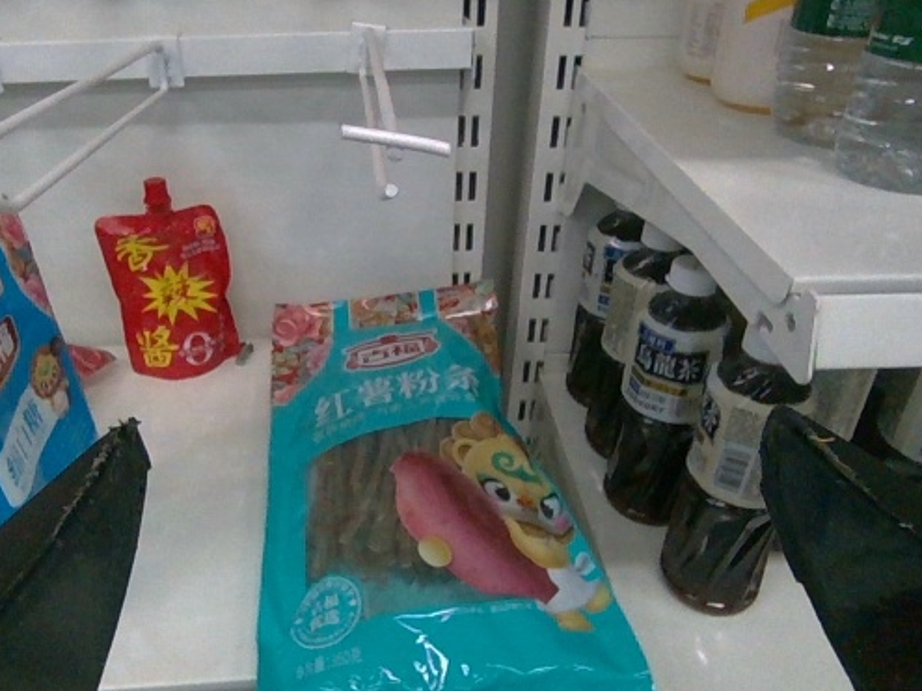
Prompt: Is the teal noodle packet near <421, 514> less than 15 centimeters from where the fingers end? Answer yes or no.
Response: no

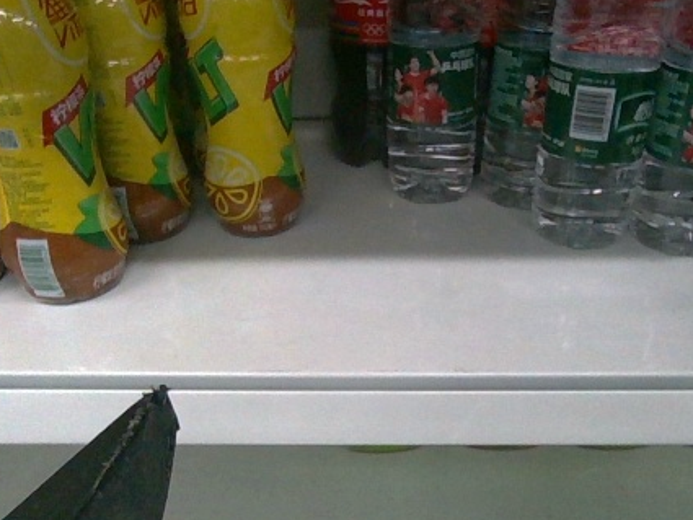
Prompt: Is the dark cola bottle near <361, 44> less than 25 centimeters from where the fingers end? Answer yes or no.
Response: no

